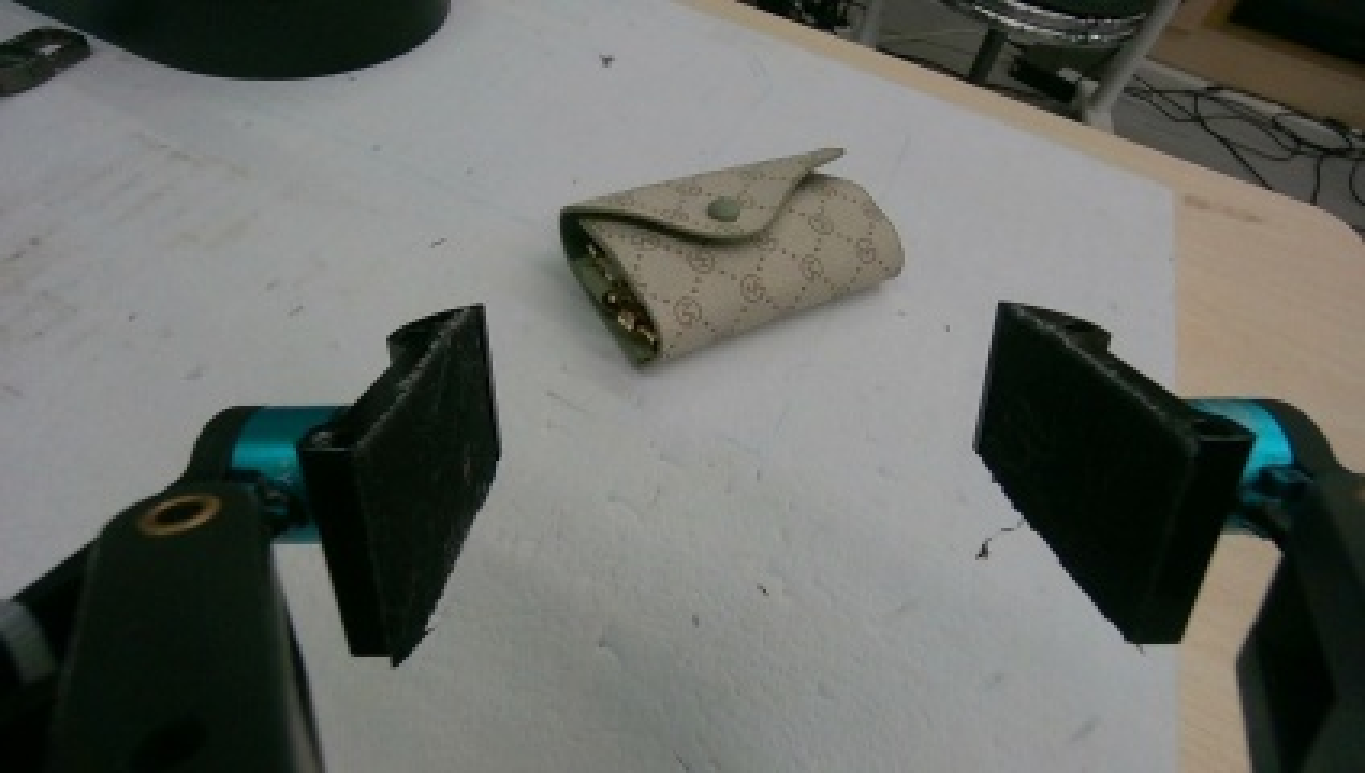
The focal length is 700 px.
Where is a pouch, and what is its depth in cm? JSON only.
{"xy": [732, 249], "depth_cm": 21.7}
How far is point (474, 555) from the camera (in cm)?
17.3
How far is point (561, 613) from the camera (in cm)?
16.7
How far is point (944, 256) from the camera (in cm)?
27.3
